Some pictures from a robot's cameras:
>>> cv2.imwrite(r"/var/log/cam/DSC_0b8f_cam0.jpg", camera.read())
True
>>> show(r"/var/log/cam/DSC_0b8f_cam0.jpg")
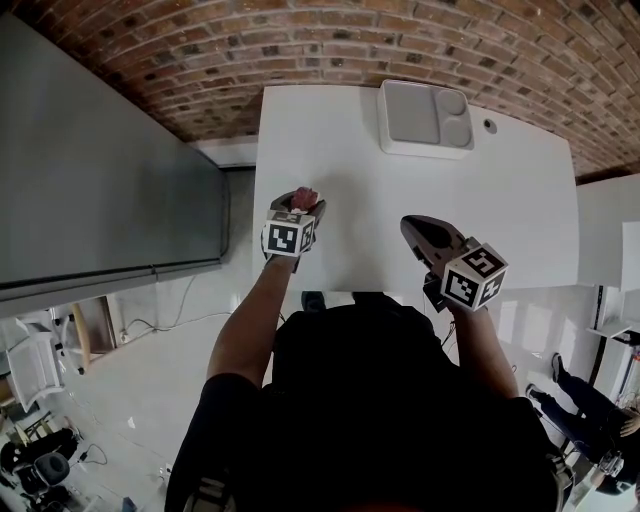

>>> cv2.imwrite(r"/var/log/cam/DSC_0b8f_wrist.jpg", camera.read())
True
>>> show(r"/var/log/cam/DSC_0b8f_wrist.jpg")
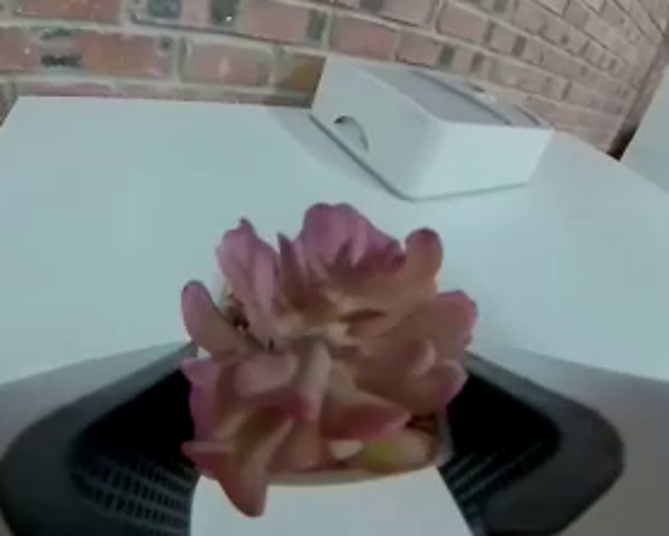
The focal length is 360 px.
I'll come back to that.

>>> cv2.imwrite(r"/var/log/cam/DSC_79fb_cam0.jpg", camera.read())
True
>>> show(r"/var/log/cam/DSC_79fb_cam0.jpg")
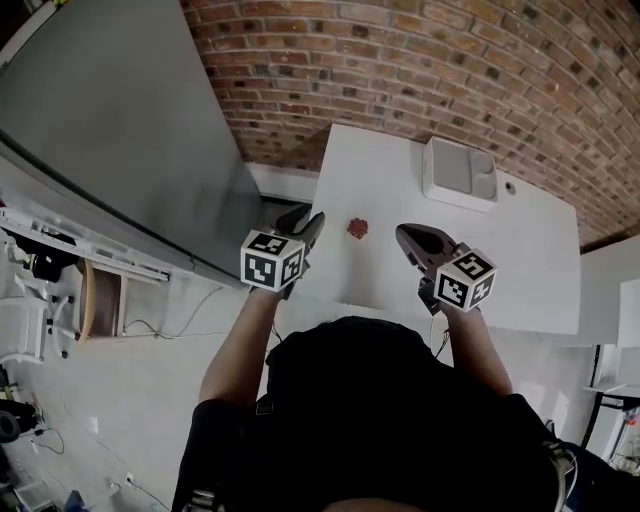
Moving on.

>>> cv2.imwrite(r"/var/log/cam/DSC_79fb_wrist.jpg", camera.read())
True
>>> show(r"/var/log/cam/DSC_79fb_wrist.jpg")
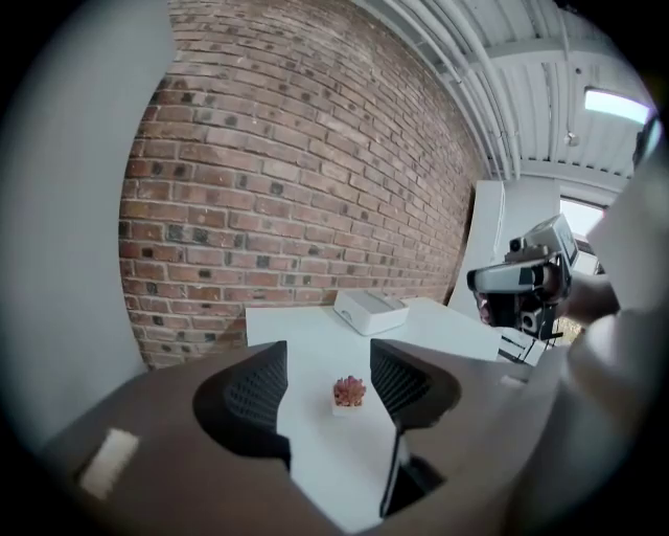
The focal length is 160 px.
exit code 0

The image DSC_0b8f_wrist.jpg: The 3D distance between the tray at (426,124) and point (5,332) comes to 321 mm.
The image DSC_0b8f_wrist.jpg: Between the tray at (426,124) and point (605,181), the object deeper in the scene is point (605,181).
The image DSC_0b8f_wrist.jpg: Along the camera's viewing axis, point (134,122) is 309 mm out.
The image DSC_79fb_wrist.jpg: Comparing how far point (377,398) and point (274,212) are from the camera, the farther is point (274,212).
